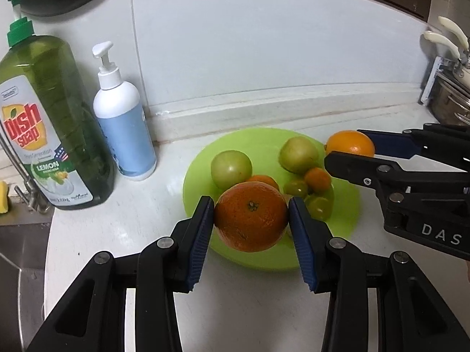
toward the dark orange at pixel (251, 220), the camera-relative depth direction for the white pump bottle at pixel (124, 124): closer
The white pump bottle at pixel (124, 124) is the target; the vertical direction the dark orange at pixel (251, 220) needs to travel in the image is up.
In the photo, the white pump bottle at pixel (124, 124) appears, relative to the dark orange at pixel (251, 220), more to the left.
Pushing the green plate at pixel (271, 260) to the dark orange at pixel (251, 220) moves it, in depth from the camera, closer
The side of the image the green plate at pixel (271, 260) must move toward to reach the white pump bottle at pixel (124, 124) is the left.
